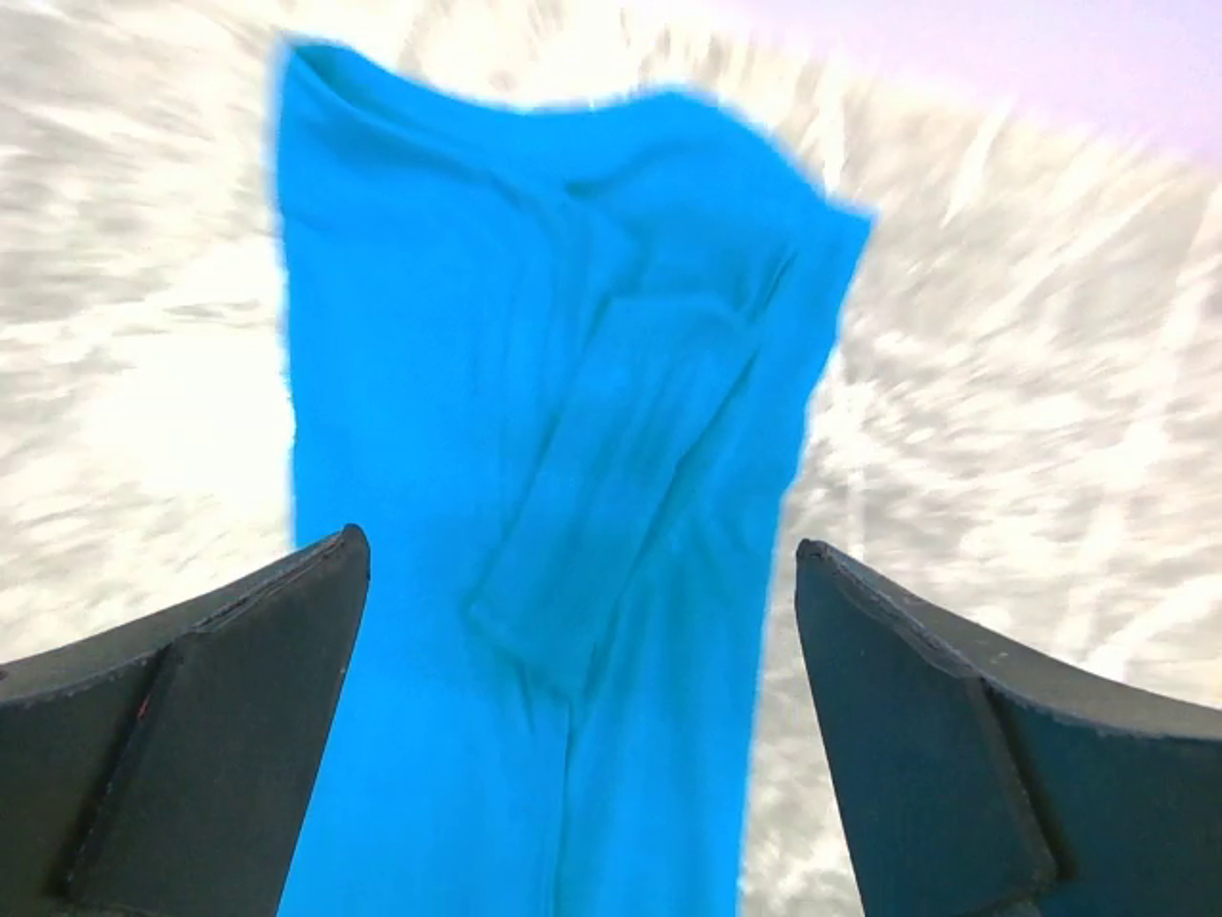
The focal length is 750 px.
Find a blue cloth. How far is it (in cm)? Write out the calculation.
Location: (562, 316)
Edge pixels: (294, 479), (791, 479)
Apparent size = 791 - 294 = 497 px
Physical size ≈ 21.4 cm
Distance from the camera = focal length * physical size / apparent size = 750 * 21.4 / 497 = 32.3 cm
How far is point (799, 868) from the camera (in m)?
0.352
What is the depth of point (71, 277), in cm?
28.1
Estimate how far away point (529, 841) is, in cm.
31.8
